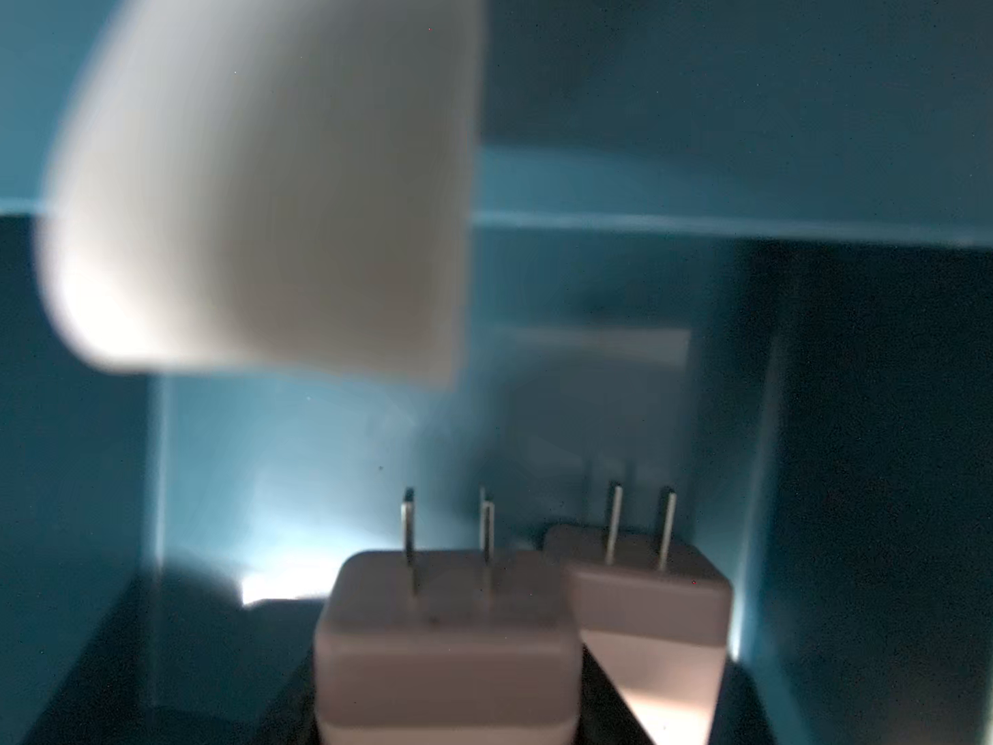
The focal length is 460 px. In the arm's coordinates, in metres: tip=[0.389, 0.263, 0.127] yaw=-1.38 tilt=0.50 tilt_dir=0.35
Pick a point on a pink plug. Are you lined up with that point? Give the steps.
Pink plug: at (440, 637)
Going straight down, the gripper lands at: (458, 664)
Error right in the picture ~ -0.001 m
Error up in the picture ~ 0.016 m
Picture right, in the arm's axes = (cos(yaw), sin(yaw)) = (cos(-1.38), sin(-1.38)) = (0.190, -0.982)
Picture up, in the arm's axes = (-sin(yaw), cos(yaw)) = (0.982, 0.190)
Move = error right * picture right + error up * picture up = -0.001 * (0.190, -0.982) + 0.016 * (0.982, 0.190) = (0.016, 0.004) m
Target = tip + move = (0.389, 0.263) + (0.016, 0.004) = (0.405, 0.267) m
Distance to move = sqrt(0.016**2 + 0.004**2) = 0.016 m
Lined up (within 0.02 m)? 0.016 < 0.02, so yes
